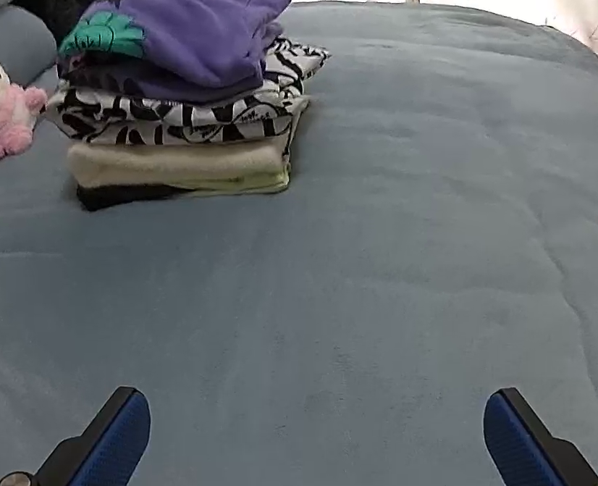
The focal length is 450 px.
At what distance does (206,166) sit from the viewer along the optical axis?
39.9cm

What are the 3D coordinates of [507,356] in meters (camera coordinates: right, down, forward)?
(0.165, 0.088, 0.317)

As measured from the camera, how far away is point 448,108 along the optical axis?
64.6cm

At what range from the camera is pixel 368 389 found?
0.302 m

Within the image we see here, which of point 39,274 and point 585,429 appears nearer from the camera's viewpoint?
point 585,429

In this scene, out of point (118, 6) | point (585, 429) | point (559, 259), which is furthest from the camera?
point (559, 259)

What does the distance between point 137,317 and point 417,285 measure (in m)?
0.245

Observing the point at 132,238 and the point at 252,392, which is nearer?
the point at 252,392

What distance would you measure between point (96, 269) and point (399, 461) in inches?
13.09

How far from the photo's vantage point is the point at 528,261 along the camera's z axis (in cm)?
39.2

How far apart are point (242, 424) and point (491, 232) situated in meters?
0.303

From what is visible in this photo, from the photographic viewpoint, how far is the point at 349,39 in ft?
2.923

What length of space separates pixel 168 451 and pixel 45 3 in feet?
4.095

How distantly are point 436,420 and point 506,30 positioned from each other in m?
1.095

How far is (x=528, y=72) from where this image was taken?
78.3 cm

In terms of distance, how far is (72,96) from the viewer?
0.328 metres

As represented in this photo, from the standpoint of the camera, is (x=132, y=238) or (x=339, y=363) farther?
(x=132, y=238)

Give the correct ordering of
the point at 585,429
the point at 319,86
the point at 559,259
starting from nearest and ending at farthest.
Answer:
the point at 585,429 < the point at 559,259 < the point at 319,86

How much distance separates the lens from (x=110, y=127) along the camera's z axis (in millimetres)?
351

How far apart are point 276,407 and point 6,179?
1.790 ft

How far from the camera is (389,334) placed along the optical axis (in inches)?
13.33

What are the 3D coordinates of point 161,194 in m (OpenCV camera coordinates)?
(-0.149, -0.054, 0.466)

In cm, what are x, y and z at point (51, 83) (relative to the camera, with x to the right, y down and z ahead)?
(-54.3, -35.7, 82.8)
